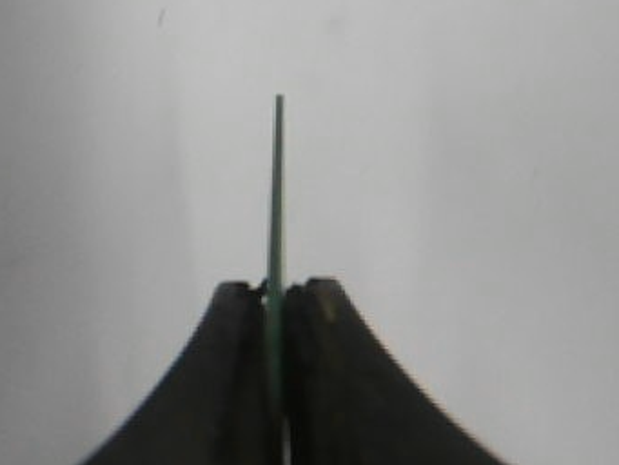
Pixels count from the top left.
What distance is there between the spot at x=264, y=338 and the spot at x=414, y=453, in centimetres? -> Looks like 3.8 centimetres.
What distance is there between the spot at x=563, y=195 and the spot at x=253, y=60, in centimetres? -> Looks like 10.5 centimetres.
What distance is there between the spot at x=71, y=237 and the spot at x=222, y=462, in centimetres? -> Looks like 20.5 centimetres.
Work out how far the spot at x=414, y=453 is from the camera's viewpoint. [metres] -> The spot at x=414, y=453 sits about 0.079 metres away.
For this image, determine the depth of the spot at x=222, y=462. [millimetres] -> The depth is 78 millimetres.
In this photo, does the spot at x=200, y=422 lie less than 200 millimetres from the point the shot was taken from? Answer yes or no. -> yes
